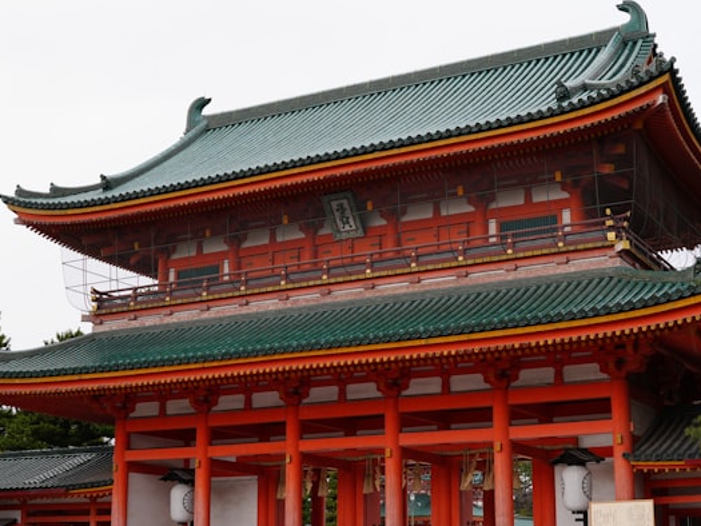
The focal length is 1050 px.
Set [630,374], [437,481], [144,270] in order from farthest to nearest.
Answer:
[144,270], [437,481], [630,374]

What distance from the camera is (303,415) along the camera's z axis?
26011mm

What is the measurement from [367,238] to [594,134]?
706 cm

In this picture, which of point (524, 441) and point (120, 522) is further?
point (120, 522)

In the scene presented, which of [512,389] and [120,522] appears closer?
[512,389]

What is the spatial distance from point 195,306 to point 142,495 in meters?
5.38

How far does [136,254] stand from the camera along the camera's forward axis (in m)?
31.6

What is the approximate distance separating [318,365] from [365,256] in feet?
15.2

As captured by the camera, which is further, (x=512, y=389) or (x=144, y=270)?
(x=144, y=270)

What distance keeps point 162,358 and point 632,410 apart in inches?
433

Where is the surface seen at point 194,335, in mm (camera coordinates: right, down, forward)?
(-4081, 1923, 28140)

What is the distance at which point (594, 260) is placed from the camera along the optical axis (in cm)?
2408

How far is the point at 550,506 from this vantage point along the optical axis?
24.4 metres

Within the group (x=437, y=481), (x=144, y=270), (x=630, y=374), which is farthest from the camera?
(x=144, y=270)

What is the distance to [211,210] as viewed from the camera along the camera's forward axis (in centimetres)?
2954

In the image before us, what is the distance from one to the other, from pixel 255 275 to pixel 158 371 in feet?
16.3

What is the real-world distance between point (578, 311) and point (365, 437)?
22.4ft

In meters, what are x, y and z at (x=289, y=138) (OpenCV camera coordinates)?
(-1.87, -3.86, 33.17)

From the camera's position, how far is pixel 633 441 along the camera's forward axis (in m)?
22.3

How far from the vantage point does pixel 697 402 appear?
26.1 metres

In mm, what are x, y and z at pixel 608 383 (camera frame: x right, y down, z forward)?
(5616, 2632, 22546)

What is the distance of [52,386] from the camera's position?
88.8 ft

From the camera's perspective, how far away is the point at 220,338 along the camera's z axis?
26983 millimetres
